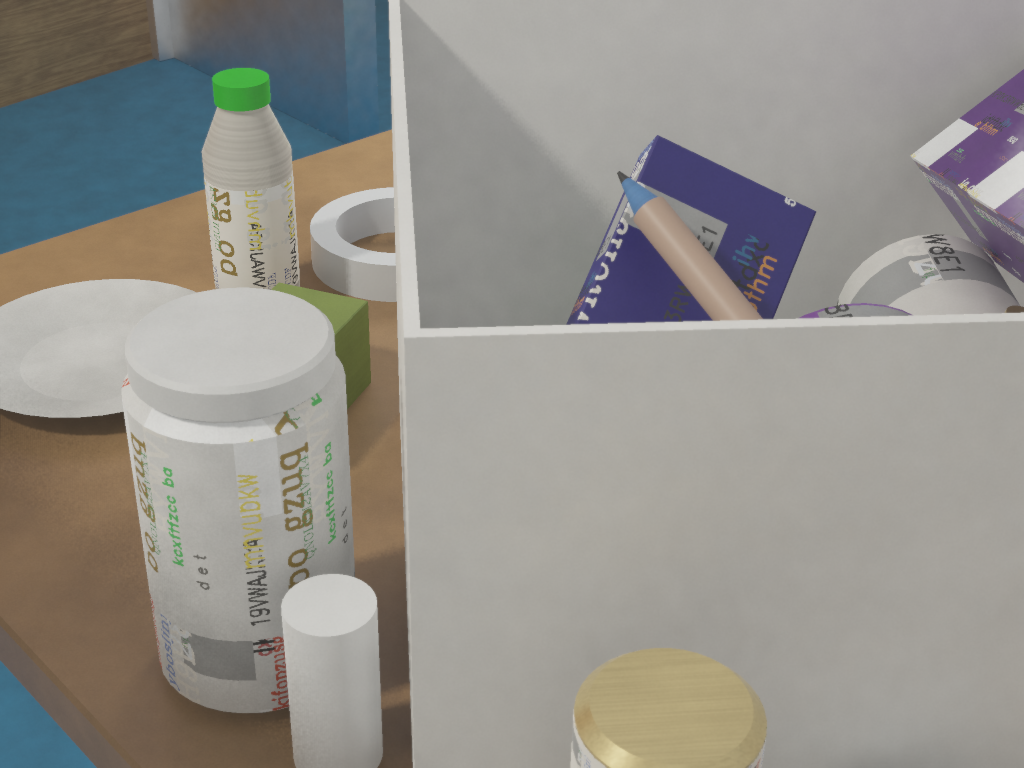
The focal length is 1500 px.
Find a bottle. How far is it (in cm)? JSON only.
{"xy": [249, 186], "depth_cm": 80.9}
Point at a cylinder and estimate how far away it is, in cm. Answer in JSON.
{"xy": [333, 672], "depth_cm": 53.0}
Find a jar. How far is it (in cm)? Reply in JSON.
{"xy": [235, 482], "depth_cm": 52.5}
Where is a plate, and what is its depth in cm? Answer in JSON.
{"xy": [73, 345], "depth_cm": 81.9}
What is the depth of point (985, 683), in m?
0.50
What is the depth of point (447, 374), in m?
0.41
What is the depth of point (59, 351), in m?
0.81
